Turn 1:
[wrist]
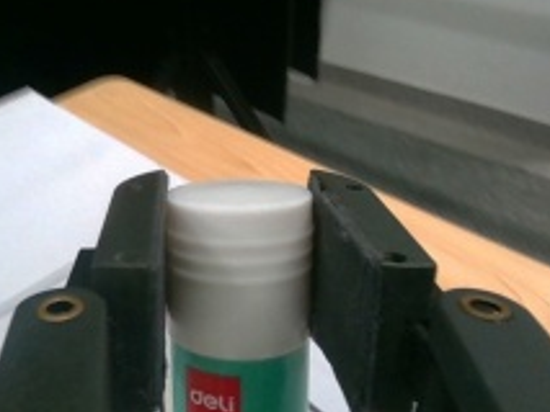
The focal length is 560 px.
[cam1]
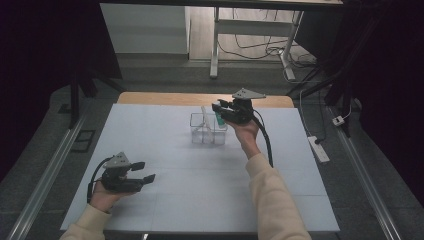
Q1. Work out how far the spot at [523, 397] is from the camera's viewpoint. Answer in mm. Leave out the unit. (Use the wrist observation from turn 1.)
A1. 60

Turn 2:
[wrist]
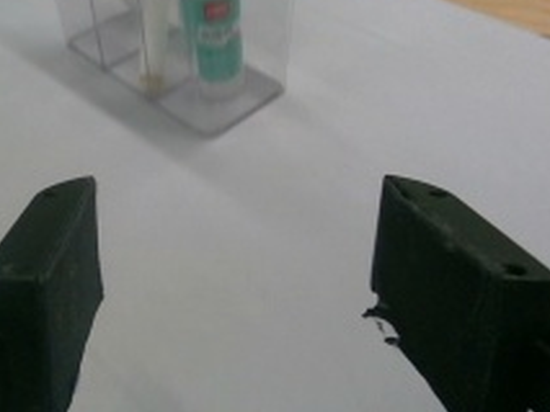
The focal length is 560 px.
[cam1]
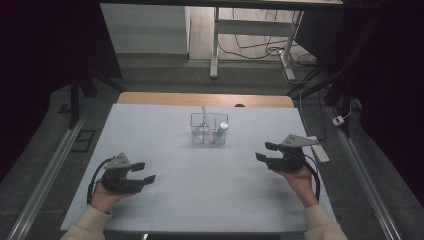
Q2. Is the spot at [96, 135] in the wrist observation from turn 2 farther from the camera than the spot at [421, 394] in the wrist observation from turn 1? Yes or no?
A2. Yes

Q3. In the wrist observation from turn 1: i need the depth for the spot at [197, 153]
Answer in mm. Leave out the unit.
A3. 459

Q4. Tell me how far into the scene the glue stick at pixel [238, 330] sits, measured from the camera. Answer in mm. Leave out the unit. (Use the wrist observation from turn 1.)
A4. 91

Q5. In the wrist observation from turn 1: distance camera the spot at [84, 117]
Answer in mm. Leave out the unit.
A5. 501

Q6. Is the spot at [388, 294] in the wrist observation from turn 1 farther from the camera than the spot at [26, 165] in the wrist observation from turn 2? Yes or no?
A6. No

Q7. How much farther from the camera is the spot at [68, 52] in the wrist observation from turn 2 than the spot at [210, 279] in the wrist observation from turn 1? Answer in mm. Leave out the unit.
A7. 221

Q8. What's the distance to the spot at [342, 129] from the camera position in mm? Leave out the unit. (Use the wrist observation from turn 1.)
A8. 1635

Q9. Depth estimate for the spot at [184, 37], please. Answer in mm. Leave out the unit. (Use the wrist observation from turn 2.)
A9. 231

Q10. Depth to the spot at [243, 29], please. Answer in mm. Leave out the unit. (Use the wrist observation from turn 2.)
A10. 239

